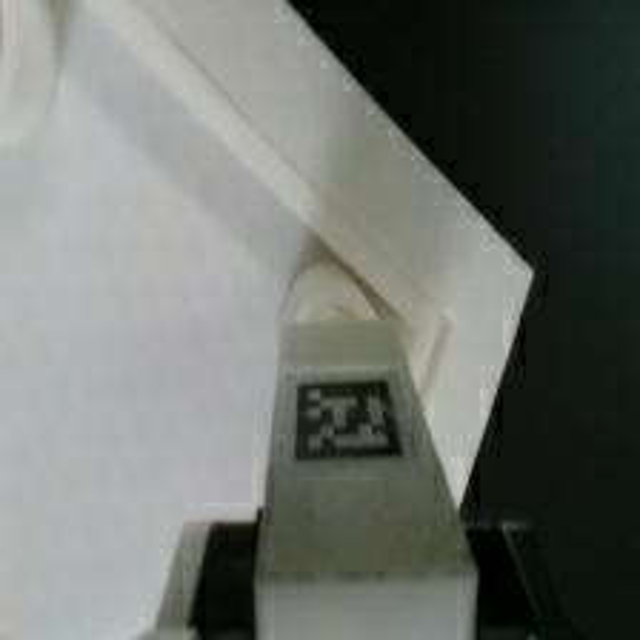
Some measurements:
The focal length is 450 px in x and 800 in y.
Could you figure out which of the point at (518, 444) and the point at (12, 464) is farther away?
point at (518, 444)

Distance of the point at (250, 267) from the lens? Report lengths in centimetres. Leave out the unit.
15.8

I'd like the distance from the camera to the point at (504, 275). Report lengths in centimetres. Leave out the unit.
14.3

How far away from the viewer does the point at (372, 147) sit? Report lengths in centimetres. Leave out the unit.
13.3

